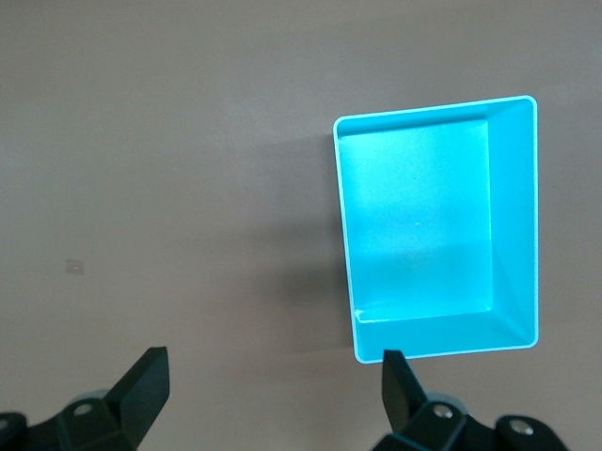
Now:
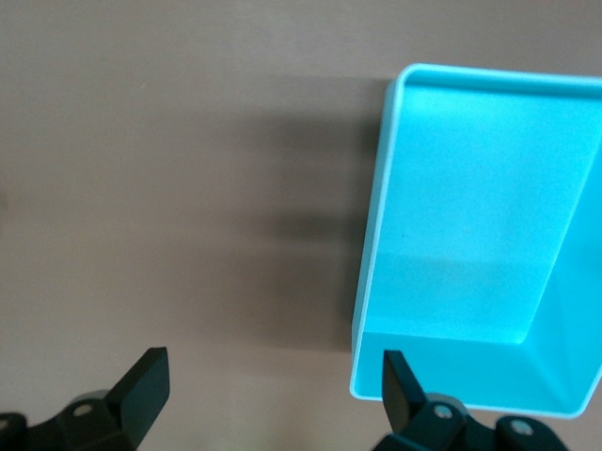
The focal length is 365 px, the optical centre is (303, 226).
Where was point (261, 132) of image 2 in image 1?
[257, 183]
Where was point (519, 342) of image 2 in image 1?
[489, 308]
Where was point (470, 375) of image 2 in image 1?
[449, 334]
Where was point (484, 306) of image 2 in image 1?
[451, 283]
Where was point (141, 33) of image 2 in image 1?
[171, 136]
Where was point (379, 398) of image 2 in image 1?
[378, 359]
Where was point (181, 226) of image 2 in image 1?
[210, 263]
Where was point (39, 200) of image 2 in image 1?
[107, 263]
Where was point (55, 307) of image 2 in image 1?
[119, 350]
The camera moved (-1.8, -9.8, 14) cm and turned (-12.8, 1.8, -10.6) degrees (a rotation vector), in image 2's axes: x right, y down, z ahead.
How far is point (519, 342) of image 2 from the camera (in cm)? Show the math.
Match in image 1: (489, 308)
Lens distortion: small
Corrected for the turn = (489, 308) rotated by (12.8, -1.8, 10.6) degrees = (459, 255)
Disparity in y = 255 - 342 = -87 px
Pixels from centre = 255 - 226 = 29 px
Depth = (focal length × move down - pixels from centre × move ahead) / disparity = (365 × (-9.8) - 29 × 14) / (-87) = (-3577 - 406) / (-87) = -3983 / (-87) = 45.8 cm
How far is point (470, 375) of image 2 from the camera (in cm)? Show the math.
Match in image 1: (449, 334)
Lens distortion: small
Corrected for the turn = (449, 334) rotated by (12.8, -1.8, 10.6) degrees = (416, 271)
Disparity in y = 271 - 375 = -104 px
Pixels from centre = 271 - 226 = 45 px
Depth = (focal length × move down - pixels from centre × move ahead) / disparity = (365 × (-9.8) - 45 × 14) / (-104) = (-3577 - 630) / (-104) = -4207 / (-104) = 40.5 cm
